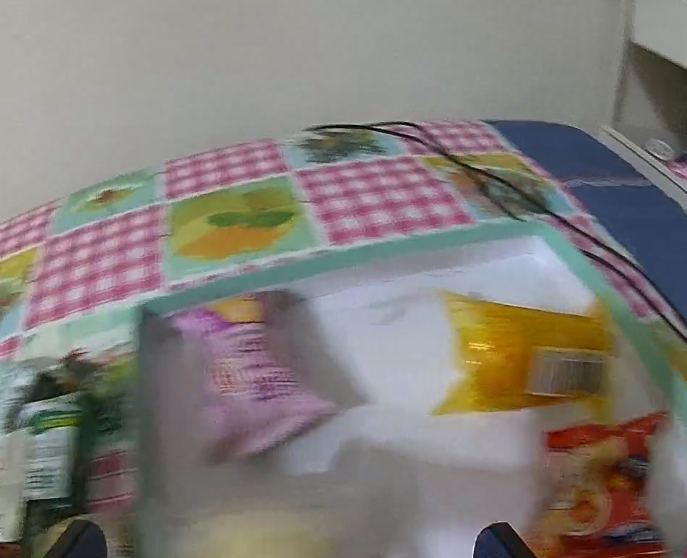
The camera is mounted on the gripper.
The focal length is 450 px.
**Question:** The spot at (323, 446) or the red packet: which one is farther away from the camera?
**Answer:** The spot at (323, 446)

**Question:** At what distance from the camera does the spot at (607, 110) appear (millimeters)?
**Answer:** 596 mm

